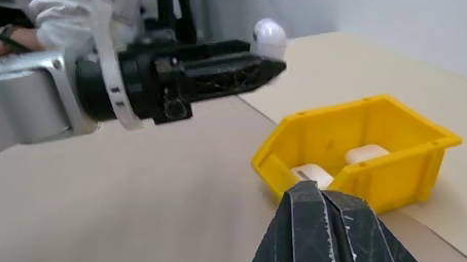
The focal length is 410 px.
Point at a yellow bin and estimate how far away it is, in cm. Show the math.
Pixel: (319, 137)
Opposite edges: (269, 138), (441, 161)
Apparent size = sqrt((441 - 269)^2 + (161 - 138)^2) = 174 px
Physical size ≈ 16.8 cm
Distance from the camera = focal length * physical size / apparent size = 410 * 16.8 / 174 = 39.6 cm
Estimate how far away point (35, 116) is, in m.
0.272
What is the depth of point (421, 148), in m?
0.367
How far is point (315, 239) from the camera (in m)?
0.068
